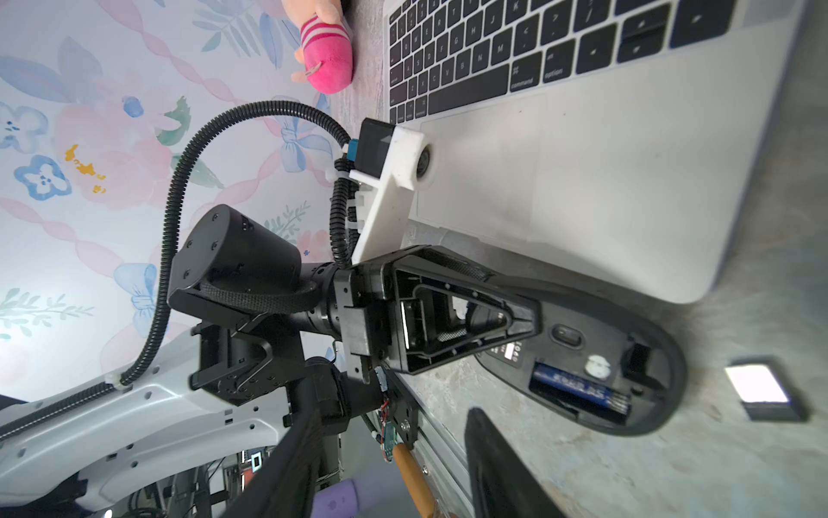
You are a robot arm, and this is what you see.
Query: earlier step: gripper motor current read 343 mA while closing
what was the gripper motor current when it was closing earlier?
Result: it read 343 mA.
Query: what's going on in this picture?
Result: a black and white robot arm has its gripper at an upside-down computer mouse with its battery compartment open, next to a laptop on a table.
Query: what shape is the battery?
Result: a thin cylinder
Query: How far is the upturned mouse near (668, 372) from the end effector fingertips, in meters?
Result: The distance separating the upturned mouse near (668, 372) from the fingertips is 0.115 m.
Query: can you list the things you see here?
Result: there's a laptop, an upside-down mouse with a battery in it, a robot arm with a small camera, a pink toy, a small black and white item and floral-patterned material.
